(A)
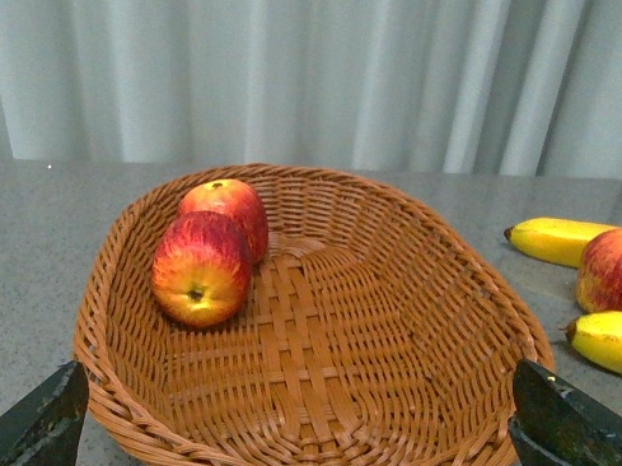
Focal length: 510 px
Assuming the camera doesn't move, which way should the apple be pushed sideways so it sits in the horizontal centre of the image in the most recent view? right
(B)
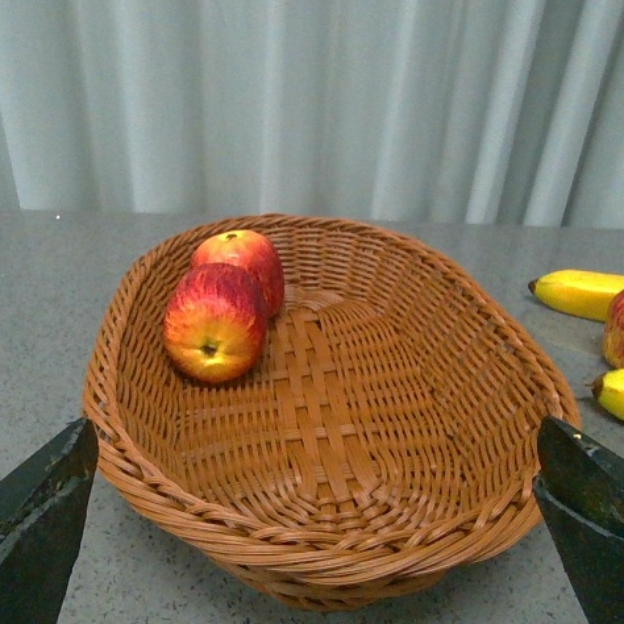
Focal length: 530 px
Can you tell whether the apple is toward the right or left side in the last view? left
